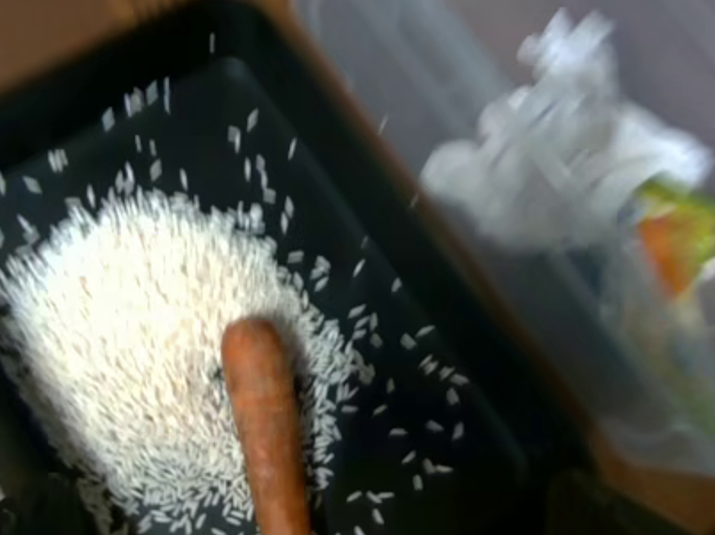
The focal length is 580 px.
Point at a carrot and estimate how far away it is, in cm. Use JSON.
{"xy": [255, 361], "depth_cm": 22.7}
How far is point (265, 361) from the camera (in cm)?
22.8
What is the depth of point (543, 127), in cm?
22.5
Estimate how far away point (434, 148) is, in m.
0.247
